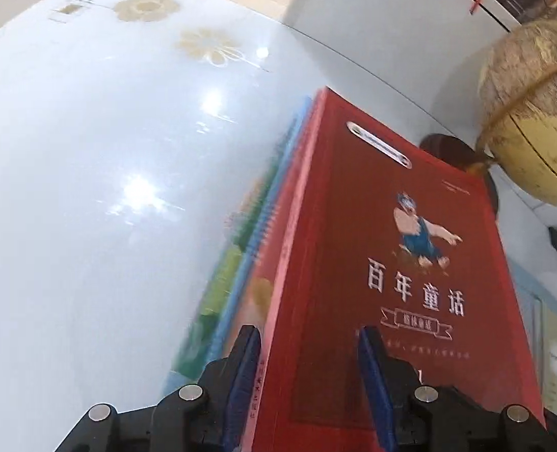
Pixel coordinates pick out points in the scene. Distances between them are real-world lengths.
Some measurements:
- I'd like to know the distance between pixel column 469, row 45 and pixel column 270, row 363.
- 0.374 m
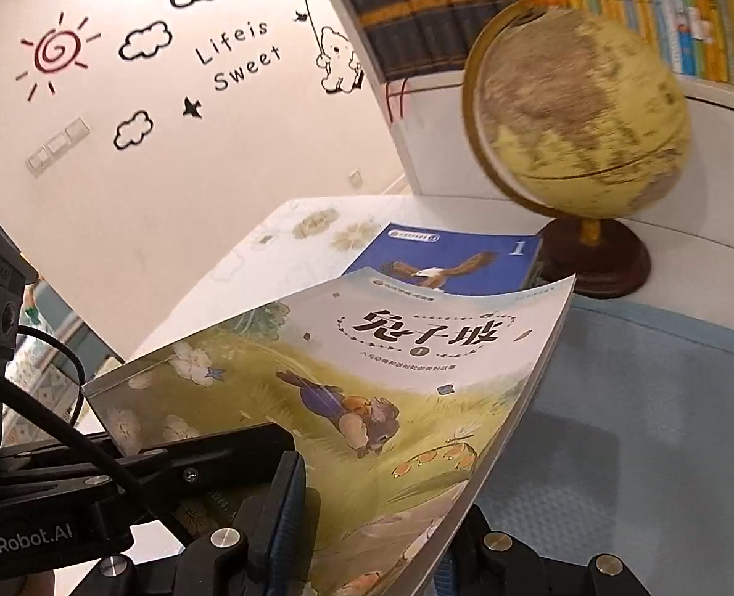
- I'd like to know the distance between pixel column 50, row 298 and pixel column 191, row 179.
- 0.760 m
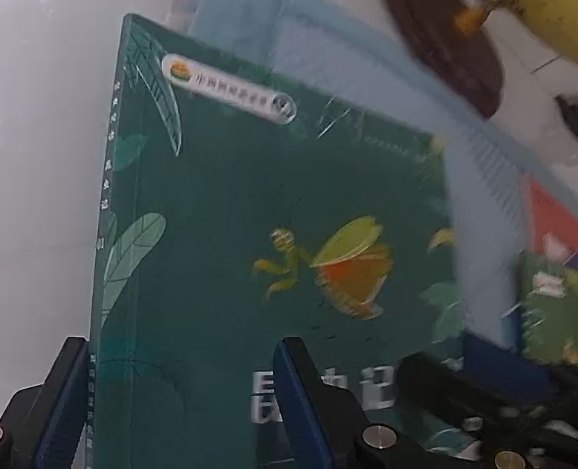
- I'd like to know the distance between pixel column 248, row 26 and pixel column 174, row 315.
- 0.128 m
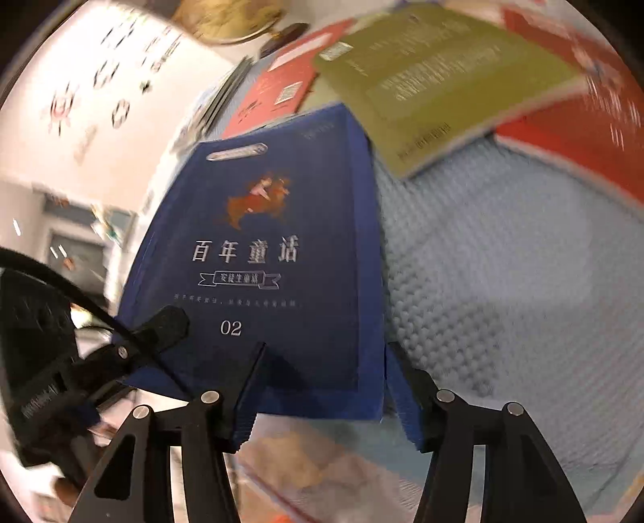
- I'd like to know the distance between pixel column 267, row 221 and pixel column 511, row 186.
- 0.141 m
